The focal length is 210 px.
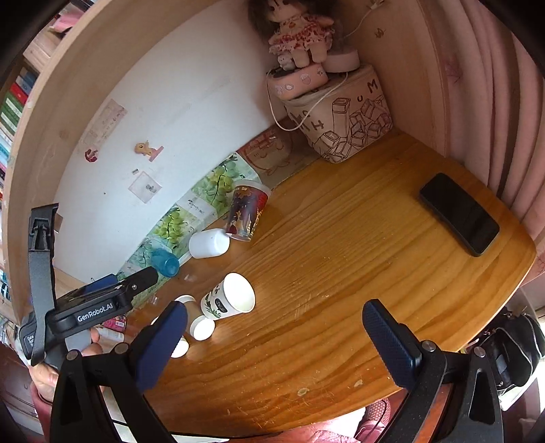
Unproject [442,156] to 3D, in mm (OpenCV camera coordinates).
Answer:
(325, -161, 288)

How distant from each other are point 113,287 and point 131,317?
67.2cm

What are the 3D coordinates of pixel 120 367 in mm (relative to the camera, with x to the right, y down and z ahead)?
(-56, 46, 50)

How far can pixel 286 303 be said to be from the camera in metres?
0.336

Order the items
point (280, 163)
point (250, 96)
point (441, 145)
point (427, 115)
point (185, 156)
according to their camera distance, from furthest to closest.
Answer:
point (280, 163), point (185, 156), point (250, 96), point (441, 145), point (427, 115)

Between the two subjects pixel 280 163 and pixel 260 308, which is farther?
pixel 280 163

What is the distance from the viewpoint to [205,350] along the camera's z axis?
0.375 m

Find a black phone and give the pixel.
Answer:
(458, 213)

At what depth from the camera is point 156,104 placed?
326 mm

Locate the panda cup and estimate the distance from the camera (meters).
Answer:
(228,300), 0.321 meters

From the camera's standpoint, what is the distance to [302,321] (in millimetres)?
307

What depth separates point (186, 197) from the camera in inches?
20.47

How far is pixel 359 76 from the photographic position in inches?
10.74

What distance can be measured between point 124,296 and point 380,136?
0.520 meters

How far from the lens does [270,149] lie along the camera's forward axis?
0.499 m

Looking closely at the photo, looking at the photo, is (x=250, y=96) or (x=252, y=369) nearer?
(x=252, y=369)

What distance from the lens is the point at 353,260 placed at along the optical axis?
31.1 centimetres

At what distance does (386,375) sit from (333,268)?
0.186 m

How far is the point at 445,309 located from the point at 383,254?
12.9cm
